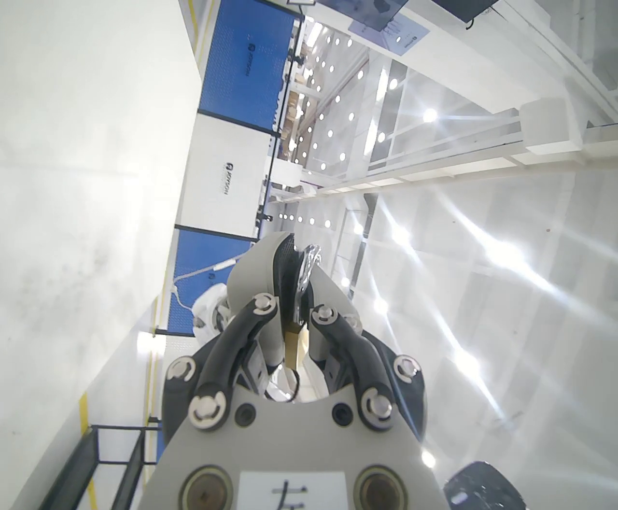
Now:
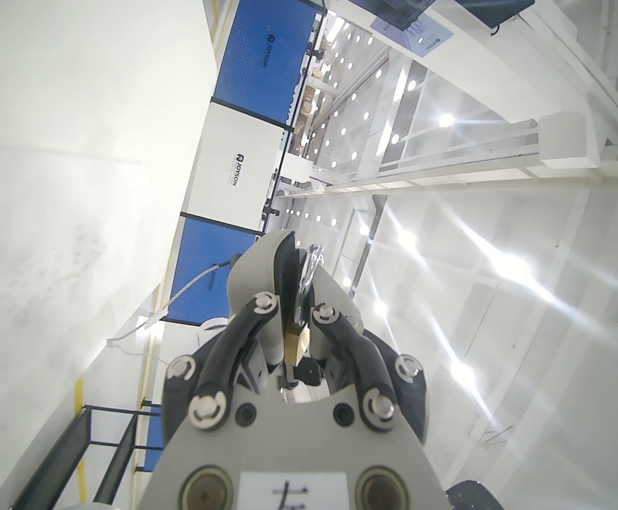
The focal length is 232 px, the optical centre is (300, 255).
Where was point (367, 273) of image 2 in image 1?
[366, 271]
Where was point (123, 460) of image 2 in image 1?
[134, 477]
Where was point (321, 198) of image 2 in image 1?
[314, 201]
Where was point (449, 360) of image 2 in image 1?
[453, 351]
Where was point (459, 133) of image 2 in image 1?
[444, 128]
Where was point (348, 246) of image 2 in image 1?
[344, 246]
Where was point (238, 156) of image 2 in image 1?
[228, 165]
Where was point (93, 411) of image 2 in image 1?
[100, 430]
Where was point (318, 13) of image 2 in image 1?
[296, 20]
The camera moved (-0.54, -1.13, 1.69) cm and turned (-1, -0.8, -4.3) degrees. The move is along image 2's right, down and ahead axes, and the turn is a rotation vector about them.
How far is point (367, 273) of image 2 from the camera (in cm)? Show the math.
Same point in image 1: (366, 271)
Lens distortion: small
Corrected for the turn = (366, 271) rotated by (1, 0.8, 4.3) degrees = (368, 272)
Disparity in x = 368 − 367 = 1 px, too small to triangulate
Depth ≈ 749.8 cm
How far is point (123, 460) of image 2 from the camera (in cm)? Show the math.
Same point in image 1: (134, 477)
Lens distortion: too large to triangulate
Depth ≈ 160.8 cm
